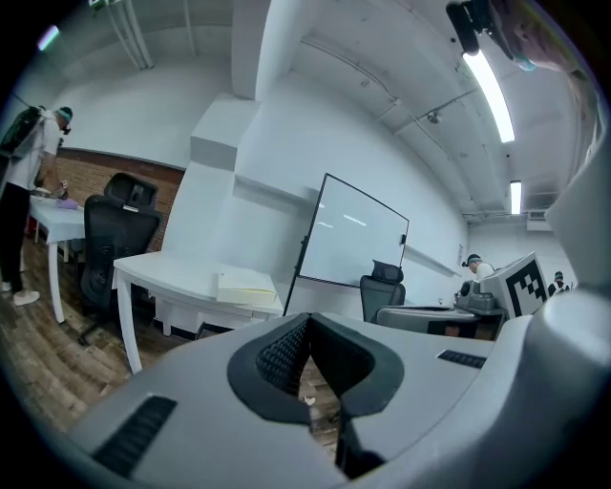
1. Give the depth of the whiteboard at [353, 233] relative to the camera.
Depth: 48.6 in.
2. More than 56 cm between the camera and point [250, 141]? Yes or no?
yes
